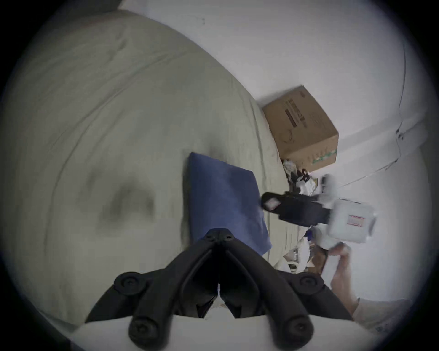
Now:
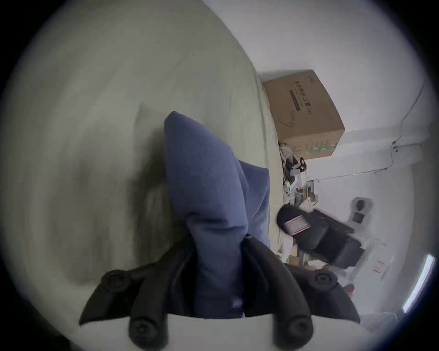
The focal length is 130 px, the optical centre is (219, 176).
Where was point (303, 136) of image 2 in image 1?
[302, 149]
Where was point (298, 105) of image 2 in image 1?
[294, 121]
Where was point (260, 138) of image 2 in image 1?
[257, 156]
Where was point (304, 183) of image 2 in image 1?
[310, 192]
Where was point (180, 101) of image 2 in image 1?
[200, 142]
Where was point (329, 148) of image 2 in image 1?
[330, 155]
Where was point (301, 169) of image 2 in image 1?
[305, 180]
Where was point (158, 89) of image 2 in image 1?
[190, 137]
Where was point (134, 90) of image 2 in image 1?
[181, 139]
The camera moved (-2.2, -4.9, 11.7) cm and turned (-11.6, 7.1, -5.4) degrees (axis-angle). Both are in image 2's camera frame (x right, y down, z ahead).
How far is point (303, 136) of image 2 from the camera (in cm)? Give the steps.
In image 1: (302, 149)
Lens distortion: too large to triangulate
Depth ~ 68.8 cm
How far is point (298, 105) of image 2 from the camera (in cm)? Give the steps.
In image 1: (294, 121)
Lens distortion: too large to triangulate
Depth ~ 71.6 cm
